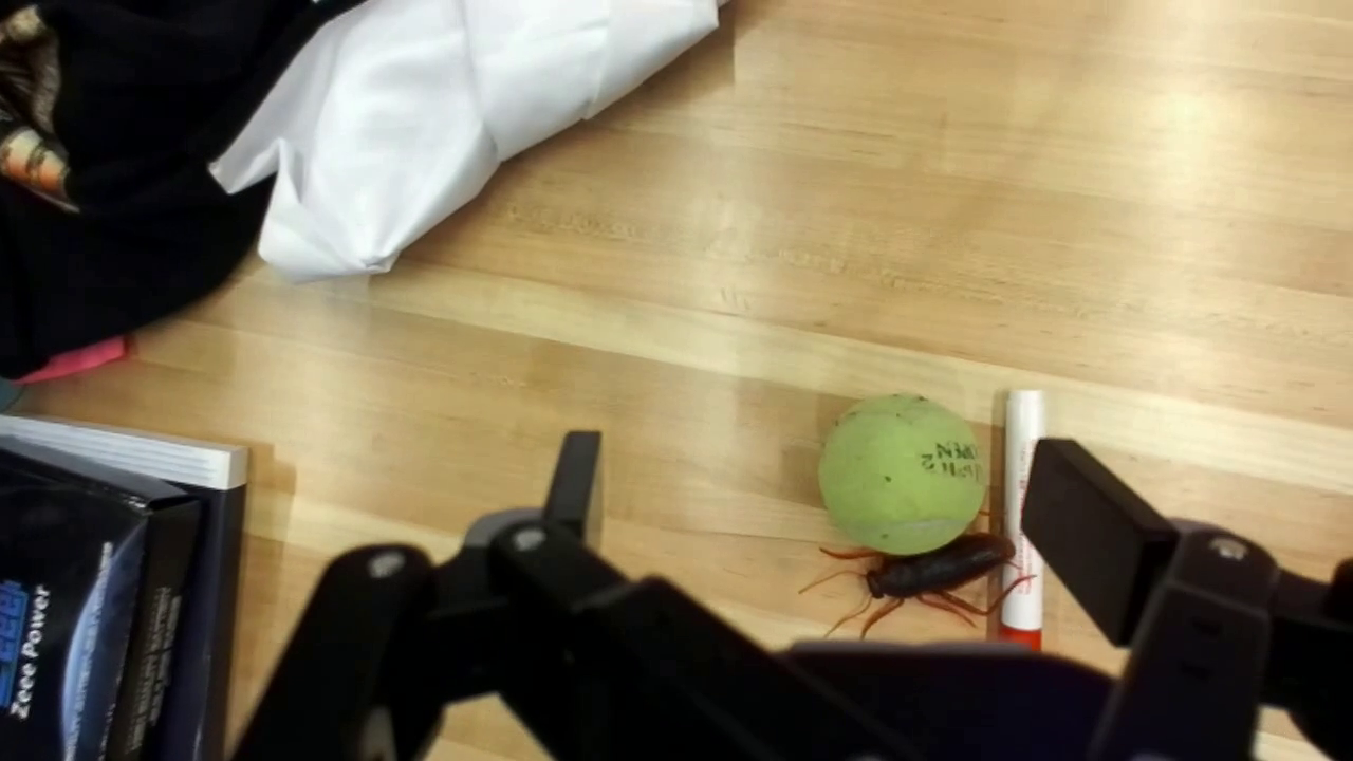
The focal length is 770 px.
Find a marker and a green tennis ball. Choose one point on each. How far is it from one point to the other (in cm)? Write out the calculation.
Marker: pixel (1031, 421), depth ~ 32.2 cm
Green tennis ball: pixel (900, 468), depth ~ 28.4 cm
Gap in the image plane ~ 6.7 cm
Depth gap = 32.2 - 28.4 = 3.8 cm
Total distance = sqrt(gap in the image plane**2 + depth gap**2) = sqrt(6.7**2 + 3.8**2) = 7.7 cm
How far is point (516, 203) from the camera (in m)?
0.376
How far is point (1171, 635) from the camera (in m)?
0.088
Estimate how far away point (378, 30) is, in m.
0.353
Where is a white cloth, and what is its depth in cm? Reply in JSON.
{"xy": [429, 86], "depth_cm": 35.1}
